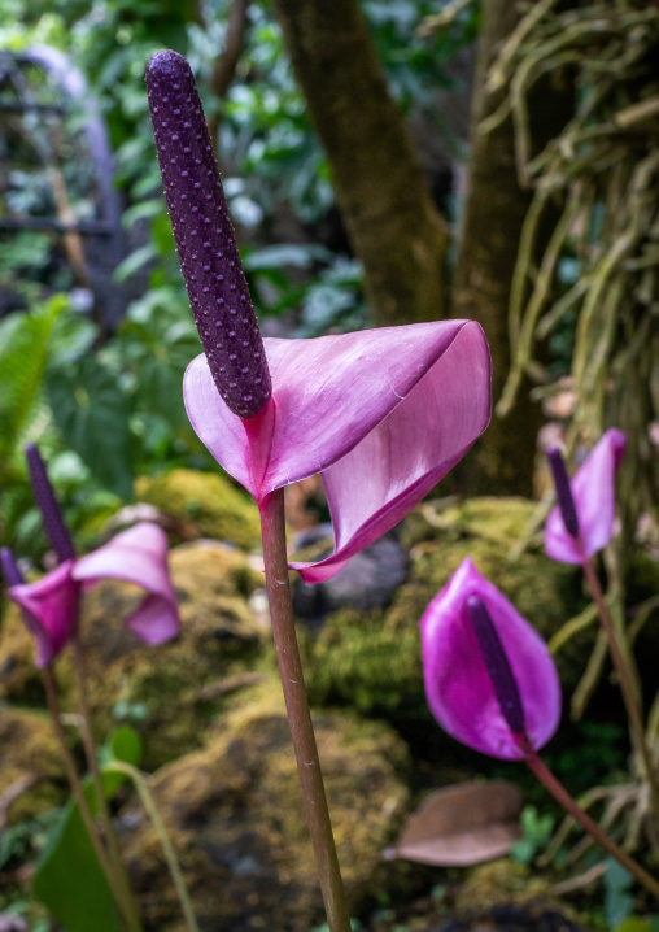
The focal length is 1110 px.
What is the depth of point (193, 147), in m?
0.183
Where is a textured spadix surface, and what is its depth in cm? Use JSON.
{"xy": [206, 238], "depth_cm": 18.8}
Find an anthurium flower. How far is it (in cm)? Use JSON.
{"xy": [306, 383], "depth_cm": 19.4}
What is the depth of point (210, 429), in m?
0.201
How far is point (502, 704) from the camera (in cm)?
26.0
